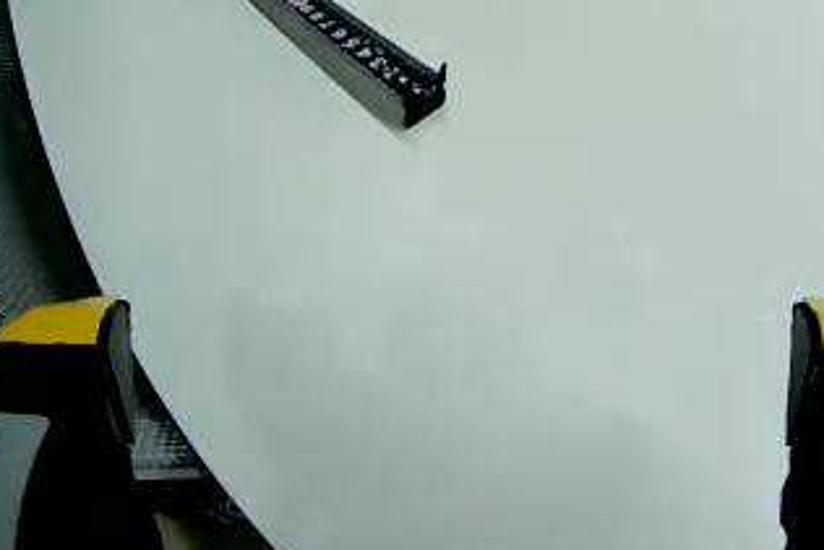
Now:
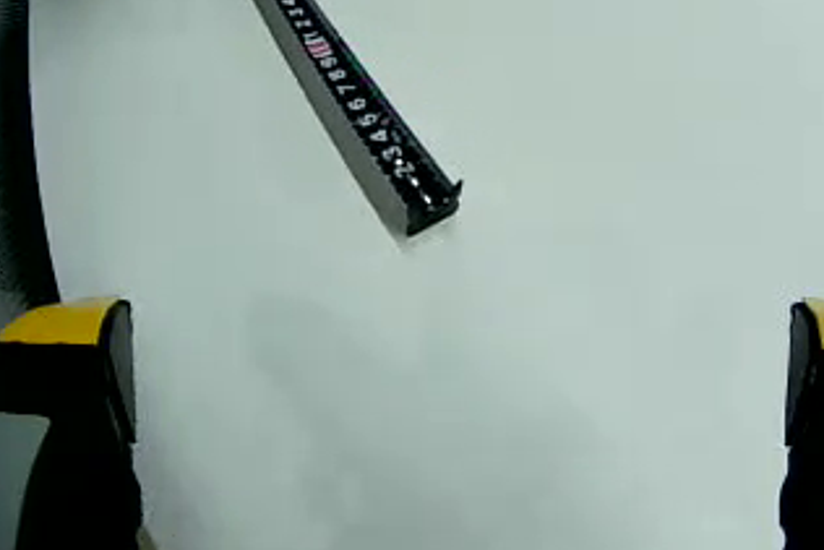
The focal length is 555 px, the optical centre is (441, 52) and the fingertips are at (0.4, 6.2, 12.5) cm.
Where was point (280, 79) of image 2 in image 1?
[263, 36]
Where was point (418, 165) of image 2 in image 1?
[403, 66]
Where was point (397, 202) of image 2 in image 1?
[392, 97]
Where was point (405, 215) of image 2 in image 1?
[401, 106]
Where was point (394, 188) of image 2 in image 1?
[387, 88]
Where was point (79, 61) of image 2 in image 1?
[70, 53]
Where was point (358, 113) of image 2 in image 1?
[342, 40]
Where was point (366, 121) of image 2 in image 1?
[350, 44]
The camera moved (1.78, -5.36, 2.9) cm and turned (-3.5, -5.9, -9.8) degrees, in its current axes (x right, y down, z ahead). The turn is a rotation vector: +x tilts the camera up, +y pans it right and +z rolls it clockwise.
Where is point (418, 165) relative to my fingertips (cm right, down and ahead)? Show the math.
Same point in image 1: (403, 66)
Lens distortion: small
Without the rotation = (403, 66) rotated by (3.5, 5.9, 9.8) degrees = (461, 30)
Parallax in y = 30 - 165 = -135 px
Pixels from centre = 30 - 52 = -22 px
Depth = (focal length * move down - pixels from centre * move ahead) / parallax = (555 * (-5.36) - (-22) * 2.9) / (-135) = (-2974.8 - (-63.8)) / (-135) = -2911 / (-135) = 21.6 cm
Right of the camera = (x - centre x) * depth / focal length = (418 - 441) * 21.6 / 555 = -0.9 cm
Down from the camera = (y - centre y) * depth / focal length = (165 - 52) * 21.6 / 555 = 4.4 cm
From the fingertips = (right, down, depth) - fingertips = (-0.9, 4.4, 21.6) - (0.4, 6.2, 12.5) = (-1.3, -1.8, 9.1) cm
Between the fingers? no
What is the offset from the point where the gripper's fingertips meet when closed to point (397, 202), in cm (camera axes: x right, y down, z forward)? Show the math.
Same point in image 1: (392, 97)
Lens distortion: small
Without the rotation = (392, 97) rotated by (3.5, 5.9, 9.8) degrees = (445, 59)
Parallax in y = 59 - 202 = -143 px
Pixels from centre = 59 - 52 = 7 px
Depth = (focal length * move down - pixels from centre * move ahead) / parallax = (555 * (-5.36) - 7 * 2.9) / (-143) = (-2974.8 - 20.3) / (-143) = -2995.1 / (-143) = 20.9 cm
Right of the camera ~ -1.7 cm
Down from the camera ~ 5.8 cm
From the fingertips = (right, down, depth) - fingertips = (-1.7, 5.8, 20.9) - (0.4, 6.2, 12.5) = (-2.1, -0.4, 8.4) cm
Between the fingers? no
